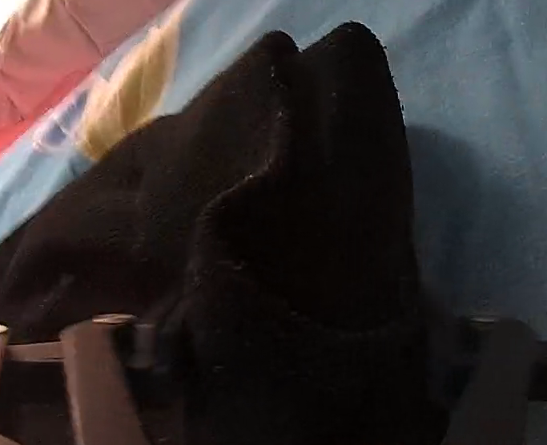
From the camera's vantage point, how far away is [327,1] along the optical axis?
0.846ft

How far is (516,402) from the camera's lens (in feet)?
0.237

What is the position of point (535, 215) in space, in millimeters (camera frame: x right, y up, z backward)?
(71, 1, -152)

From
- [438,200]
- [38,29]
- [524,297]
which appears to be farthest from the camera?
[38,29]

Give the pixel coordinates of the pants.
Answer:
[285,189]

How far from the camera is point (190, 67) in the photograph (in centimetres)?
32.4

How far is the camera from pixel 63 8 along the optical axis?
84.1cm

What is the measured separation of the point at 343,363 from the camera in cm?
10.9

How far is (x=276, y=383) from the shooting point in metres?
0.109

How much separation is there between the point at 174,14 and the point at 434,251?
25.9 centimetres

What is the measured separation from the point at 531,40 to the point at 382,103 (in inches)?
2.90

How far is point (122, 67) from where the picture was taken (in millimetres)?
387

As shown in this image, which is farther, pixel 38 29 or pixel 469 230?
pixel 38 29

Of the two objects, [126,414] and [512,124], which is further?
[512,124]

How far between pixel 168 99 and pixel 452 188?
0.203m

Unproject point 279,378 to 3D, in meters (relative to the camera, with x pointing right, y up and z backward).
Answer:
(0.001, -0.029, -0.109)

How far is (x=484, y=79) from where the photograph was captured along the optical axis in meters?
0.181
